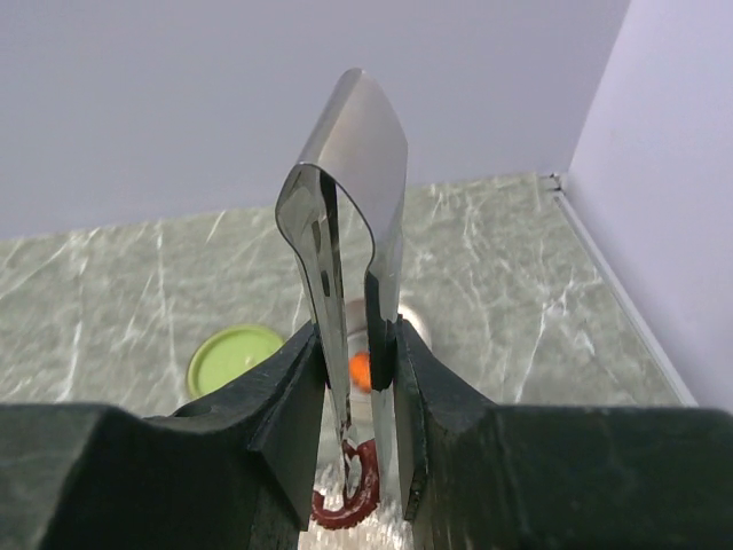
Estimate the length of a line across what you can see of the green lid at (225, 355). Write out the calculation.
Actual span ≈ 9.9 cm
Opposite edges: (187, 379), (269, 329)
Span in pixels = √((269 - 187)² + (379 - 329)²) = 96 px
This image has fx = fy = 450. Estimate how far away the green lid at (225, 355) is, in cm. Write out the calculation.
Distance = focal length × actual span / span in pixels = 450 × 9.9 / 96 = 46.4 cm
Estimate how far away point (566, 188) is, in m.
0.692
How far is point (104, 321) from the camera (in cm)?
53.5
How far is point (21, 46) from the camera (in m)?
0.461
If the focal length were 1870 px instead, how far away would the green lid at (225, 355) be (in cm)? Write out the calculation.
Distance = focal length × actual span / span in pixels = 1870 × 9.9 / 96 = 192.8 cm
